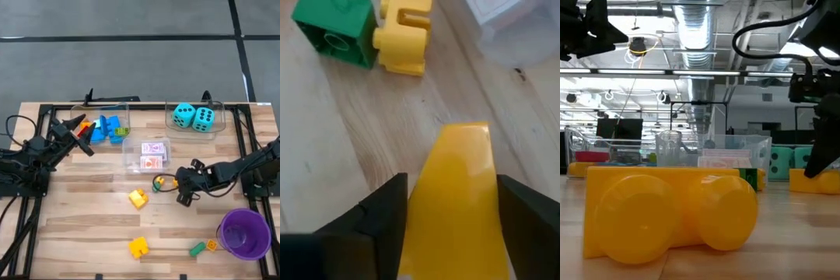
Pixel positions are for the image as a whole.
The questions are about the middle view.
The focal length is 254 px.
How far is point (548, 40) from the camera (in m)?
0.146
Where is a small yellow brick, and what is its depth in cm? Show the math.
Location: (401, 35)
Edge pixels: (373, 32), (429, 38)
Size in the image = sqrt((429 - 373)**2 + (38 - 32)**2) = 56 px
Actual size ~ 2.5 cm
Distance from the camera = focal length * actual size / size in the image = 254 * 2.5 / 56 = 11.3 cm
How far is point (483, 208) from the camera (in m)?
0.100
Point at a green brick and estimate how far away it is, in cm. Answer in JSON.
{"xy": [335, 26], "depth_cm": 11.1}
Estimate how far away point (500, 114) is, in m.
0.140
